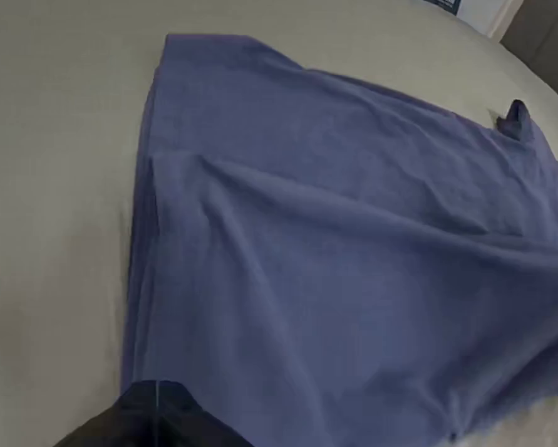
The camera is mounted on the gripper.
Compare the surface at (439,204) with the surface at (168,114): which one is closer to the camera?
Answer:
the surface at (168,114)
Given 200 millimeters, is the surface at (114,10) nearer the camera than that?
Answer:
no
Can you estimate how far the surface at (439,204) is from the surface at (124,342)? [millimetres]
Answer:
250 millimeters
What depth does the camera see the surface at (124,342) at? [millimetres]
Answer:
149 millimeters
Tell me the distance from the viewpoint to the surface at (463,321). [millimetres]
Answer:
223 millimeters
